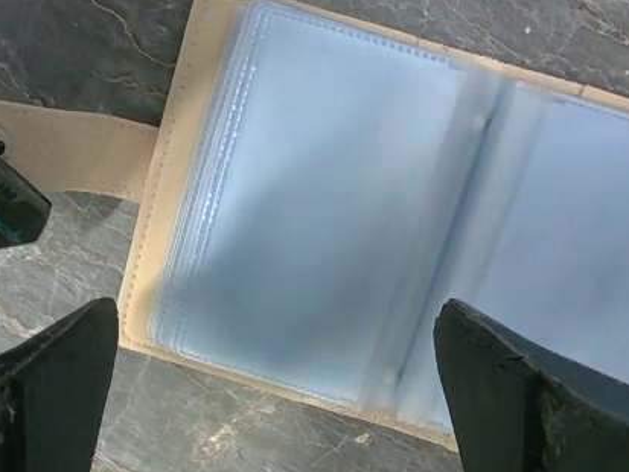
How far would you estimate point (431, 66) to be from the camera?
0.499ft

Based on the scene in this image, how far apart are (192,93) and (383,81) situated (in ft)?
0.163

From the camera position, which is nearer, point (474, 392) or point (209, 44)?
point (474, 392)

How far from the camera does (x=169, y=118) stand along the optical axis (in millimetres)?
158

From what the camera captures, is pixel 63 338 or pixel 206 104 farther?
pixel 206 104

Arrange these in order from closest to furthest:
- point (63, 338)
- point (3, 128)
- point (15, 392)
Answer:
1. point (15, 392)
2. point (63, 338)
3. point (3, 128)

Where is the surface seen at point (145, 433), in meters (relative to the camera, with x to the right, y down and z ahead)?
(-0.051, 0.060, 0.177)

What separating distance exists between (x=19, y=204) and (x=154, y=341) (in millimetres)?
57

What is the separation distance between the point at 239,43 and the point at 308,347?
8.3 cm

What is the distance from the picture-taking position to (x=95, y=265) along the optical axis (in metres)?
0.169

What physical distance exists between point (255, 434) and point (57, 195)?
90 millimetres

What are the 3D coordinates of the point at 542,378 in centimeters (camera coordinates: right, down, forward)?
(3.5, 2.2, 9.4)

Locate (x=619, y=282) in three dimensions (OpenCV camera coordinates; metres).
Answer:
(0.082, 0.013, 0.165)

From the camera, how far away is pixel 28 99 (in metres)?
0.161

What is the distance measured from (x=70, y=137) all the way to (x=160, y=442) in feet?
0.305

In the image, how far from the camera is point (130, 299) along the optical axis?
167 millimetres

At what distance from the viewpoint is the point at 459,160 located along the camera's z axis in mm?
160

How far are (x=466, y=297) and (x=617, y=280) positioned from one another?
4.1cm

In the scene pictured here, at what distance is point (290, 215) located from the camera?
6.30 inches

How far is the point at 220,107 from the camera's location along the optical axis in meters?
0.156

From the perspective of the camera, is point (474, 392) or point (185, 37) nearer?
point (474, 392)

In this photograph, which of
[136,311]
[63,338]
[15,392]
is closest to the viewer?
[15,392]

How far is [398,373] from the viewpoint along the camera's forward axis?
0.169m
